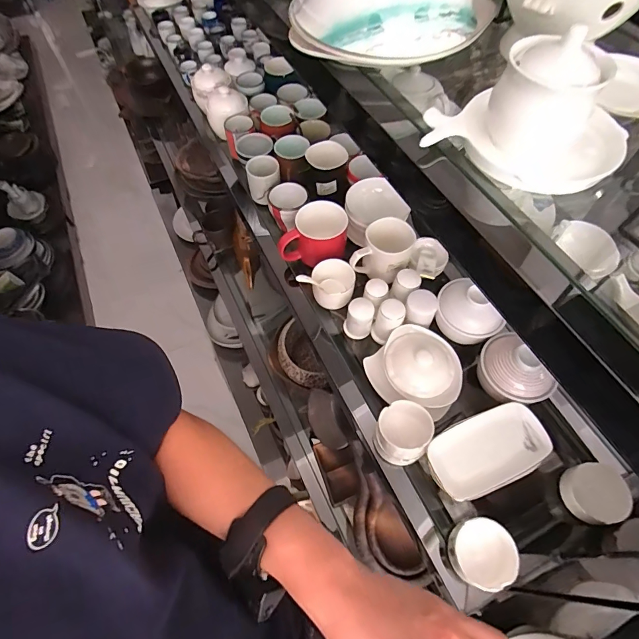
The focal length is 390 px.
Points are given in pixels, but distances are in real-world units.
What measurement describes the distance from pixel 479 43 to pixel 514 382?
65.2 centimetres

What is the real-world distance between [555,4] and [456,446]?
1.586 ft

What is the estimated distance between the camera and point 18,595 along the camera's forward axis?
0.172m

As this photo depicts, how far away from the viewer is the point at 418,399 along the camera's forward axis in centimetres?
56.4

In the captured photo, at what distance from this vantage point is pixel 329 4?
379 millimetres

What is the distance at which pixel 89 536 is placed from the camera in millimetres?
211

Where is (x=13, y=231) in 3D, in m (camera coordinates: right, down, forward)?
(-1.413, -0.405, 1.796)

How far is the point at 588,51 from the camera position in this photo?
296 millimetres

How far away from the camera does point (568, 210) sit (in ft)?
2.794

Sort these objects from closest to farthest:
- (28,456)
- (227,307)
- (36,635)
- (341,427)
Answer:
(36,635)
(28,456)
(341,427)
(227,307)

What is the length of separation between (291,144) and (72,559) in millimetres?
759

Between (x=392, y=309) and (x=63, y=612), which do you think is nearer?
(x=63, y=612)

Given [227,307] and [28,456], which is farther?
[227,307]

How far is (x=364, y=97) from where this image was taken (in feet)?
1.452

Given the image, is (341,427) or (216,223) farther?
(216,223)

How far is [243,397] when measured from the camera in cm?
155.4

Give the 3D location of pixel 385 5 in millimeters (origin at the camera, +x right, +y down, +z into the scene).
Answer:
(64, -305, 378)

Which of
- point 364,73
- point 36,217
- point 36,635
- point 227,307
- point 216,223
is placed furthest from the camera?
point 36,217

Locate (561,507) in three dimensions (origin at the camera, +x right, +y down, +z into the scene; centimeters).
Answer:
(34.2, 26.6, 55.0)

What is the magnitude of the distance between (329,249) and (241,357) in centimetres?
100.6

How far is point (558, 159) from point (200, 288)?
5.151ft

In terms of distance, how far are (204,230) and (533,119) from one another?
3.230 ft

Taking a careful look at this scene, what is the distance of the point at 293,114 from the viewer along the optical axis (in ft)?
2.660
